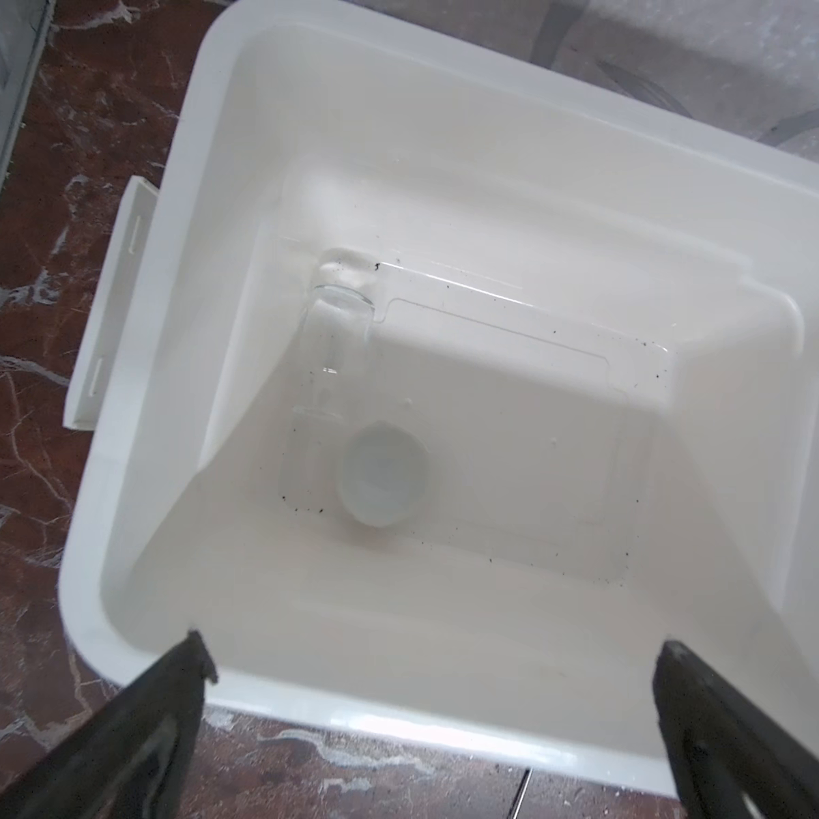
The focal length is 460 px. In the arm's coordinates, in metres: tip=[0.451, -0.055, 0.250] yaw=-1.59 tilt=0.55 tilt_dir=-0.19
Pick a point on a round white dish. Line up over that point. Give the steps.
Round white dish: at (385, 473)
Spot straight below the gripper: (388, 510)
Gap right in the image ≈ -0.002 m
Gap up in the image ≈ 0.024 m
Image right, in the arm's axes = (cos(yaw), sin(yaw)) = (cos(-1.59), sin(-1.59)) = (-0.019, -1.000)
Image up, in the arm's axes = (-sin(yaw), cos(yaw)) = (1.000, -0.019)
Move = gap right · image right + gap up · image up = -0.002 · (-0.019, -1.000) + 0.024 · (1.000, -0.019) = (0.024, 0.002) m
Target = tip + move = (0.451, -0.055) + (0.024, 0.002) = (0.475, -0.053) m
Length of the move = √(0.024² + 0.002²) = 0.024 m
Lined up already (within 0.02 m)? 0.024 ≥ 0.02, so no
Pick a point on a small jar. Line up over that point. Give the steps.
Small jar: at (340, 332)
Spot straight below the gripper: (388, 510)
Gap right in the image ≈ -0.035 m
Gap up in the image ≈ 0.118 m
Image right, in the arm's axes = (cos(yaw), sin(yaw)) = (cos(-1.59), sin(-1.59)) = (-0.019, -1.000)
Image up, in the arm's axes = (-sin(yaw), cos(yaw)) = (1.000, -0.019)
Move = gap right · image right + gap up · image up = -0.035 · (-0.019, -1.000) + 0.118 · (1.000, -0.019) = (0.119, 0.033) m
Target = tip + move = (0.451, -0.055) + (0.119, 0.033) = (0.570, -0.022) m
Length of the move = √(0.119² + 0.033²) = 0.123 m
Lined up already (within 0.02 m)? 0.123 ≥ 0.02, so no
